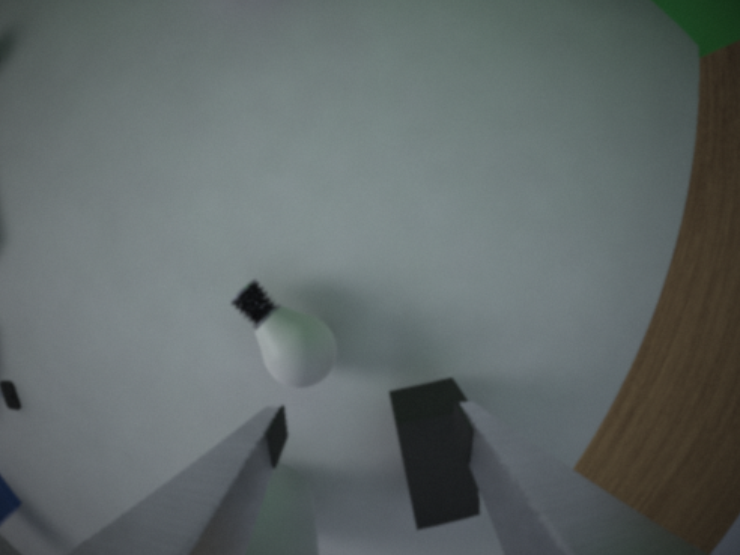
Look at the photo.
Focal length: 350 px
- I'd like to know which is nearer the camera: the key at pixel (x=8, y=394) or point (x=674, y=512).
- the key at pixel (x=8, y=394)
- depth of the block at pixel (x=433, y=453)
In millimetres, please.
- 142 mm
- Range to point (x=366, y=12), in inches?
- 6.0 in
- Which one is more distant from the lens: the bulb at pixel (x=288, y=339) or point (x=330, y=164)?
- point (x=330, y=164)
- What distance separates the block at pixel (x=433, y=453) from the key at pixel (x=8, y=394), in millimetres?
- 335 mm
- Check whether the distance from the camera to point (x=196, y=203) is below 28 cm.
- yes
